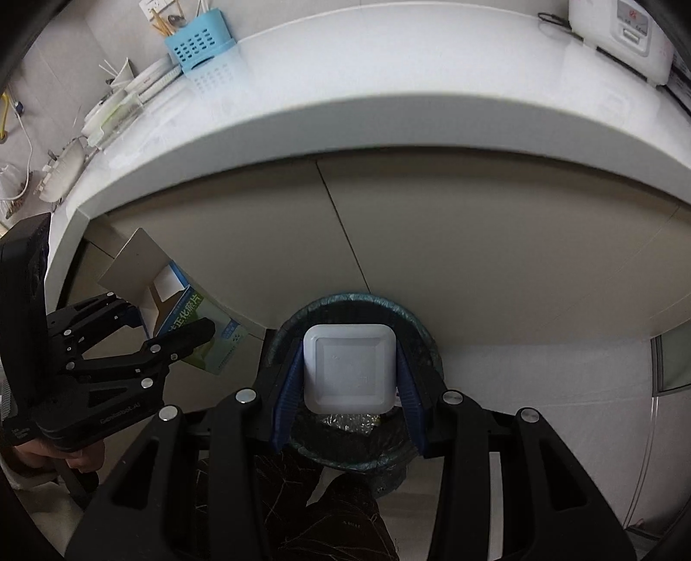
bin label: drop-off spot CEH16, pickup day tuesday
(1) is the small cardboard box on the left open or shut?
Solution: the box is open, with its flap sticking up.
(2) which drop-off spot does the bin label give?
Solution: the label gives drop-off spot CEH16.
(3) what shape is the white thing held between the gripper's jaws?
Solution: a square with rounded corners
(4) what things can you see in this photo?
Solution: there's a lined trash bin, a white object in a gripper, a second gripper with a cardboard box, a countertop, a blue basket, some dishes and a white appliance.
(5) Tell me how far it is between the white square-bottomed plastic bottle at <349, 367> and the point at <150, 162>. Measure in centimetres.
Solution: 23.4 centimeters
